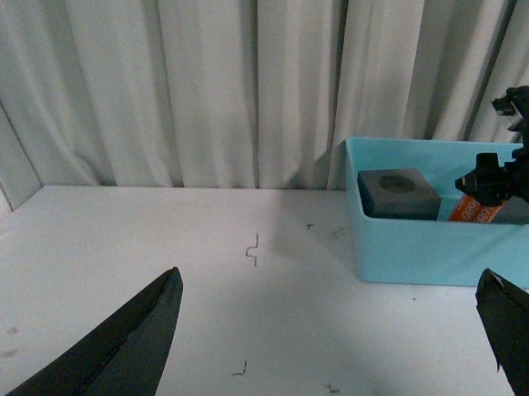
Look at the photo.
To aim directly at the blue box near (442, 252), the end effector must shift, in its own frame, down.
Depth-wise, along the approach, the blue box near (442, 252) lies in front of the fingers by 25.5cm.
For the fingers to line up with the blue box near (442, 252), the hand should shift 16.9cm to the right.
